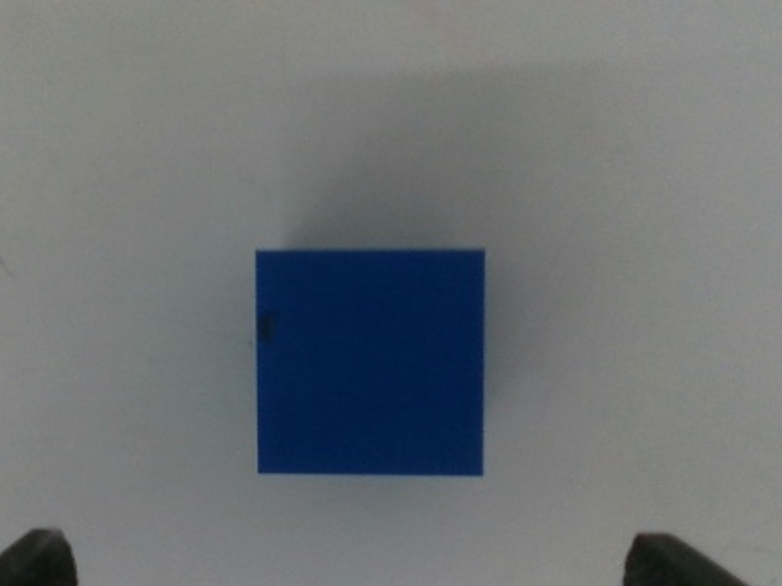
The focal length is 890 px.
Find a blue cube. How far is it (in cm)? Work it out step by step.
Position in the image: (367, 313)
Opposite edges: (258, 362), (482, 362)
Span in pixels = 482 - 258 = 224 px
Actual span ≈ 4.8 cm
Depth = focal length * actual span / span in pixels = 890 * 4.8 / 224 = 19.1 cm
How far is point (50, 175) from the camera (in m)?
0.246
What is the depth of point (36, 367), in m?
0.251
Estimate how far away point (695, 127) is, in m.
0.231
